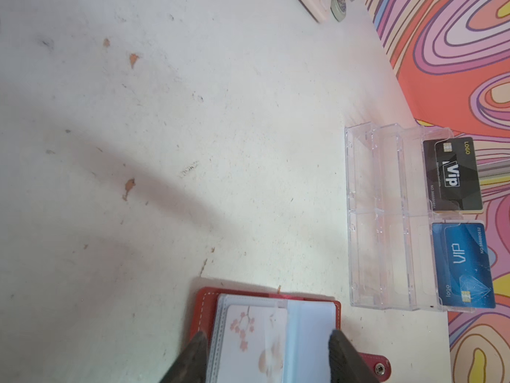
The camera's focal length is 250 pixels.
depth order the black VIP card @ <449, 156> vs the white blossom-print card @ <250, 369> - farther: The black VIP card.
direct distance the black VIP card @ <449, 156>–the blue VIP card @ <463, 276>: 5.2 inches.
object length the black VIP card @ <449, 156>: 3.3 inches.
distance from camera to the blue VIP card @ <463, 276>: 10.8 inches.
